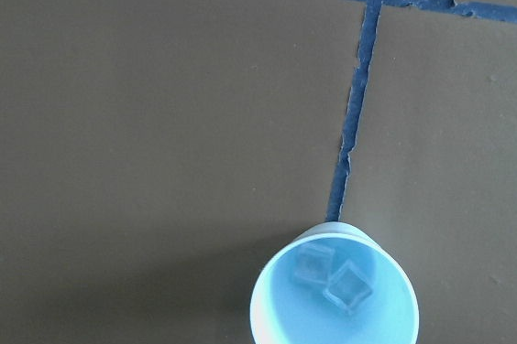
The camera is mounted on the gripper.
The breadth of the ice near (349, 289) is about 0.023 metres.
